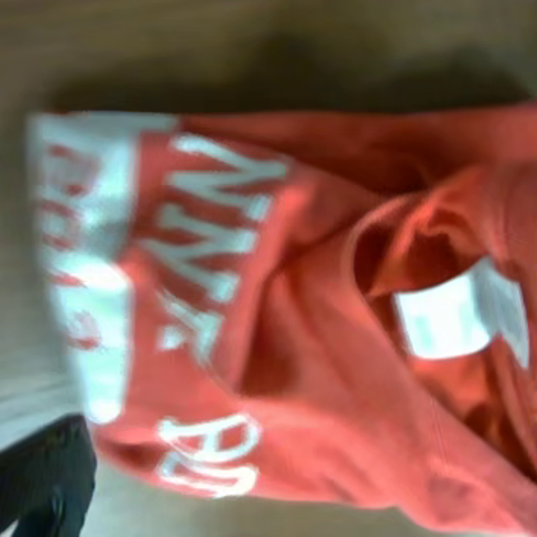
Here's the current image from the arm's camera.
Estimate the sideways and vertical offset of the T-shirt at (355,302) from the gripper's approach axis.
Move 0.8 centimeters to the right and 2.3 centimeters down.
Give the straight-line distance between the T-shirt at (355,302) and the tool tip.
The T-shirt at (355,302) is 9.5 centimeters away.
